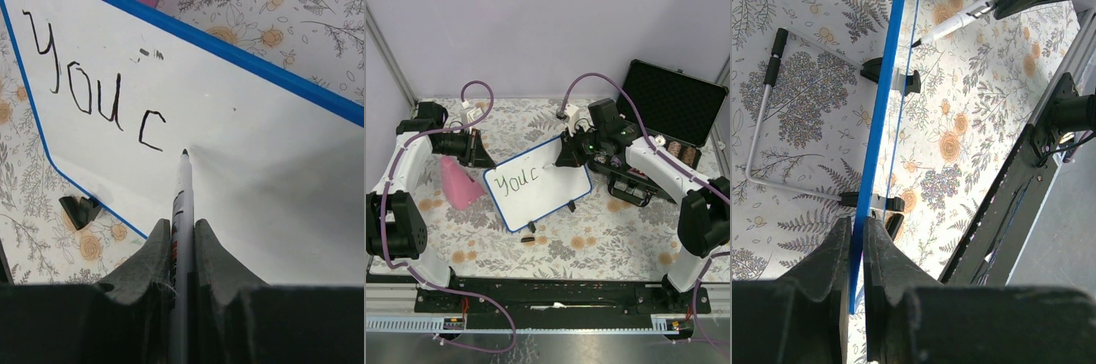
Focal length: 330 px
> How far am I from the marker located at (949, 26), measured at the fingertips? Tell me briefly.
6 inches from the fingertips.
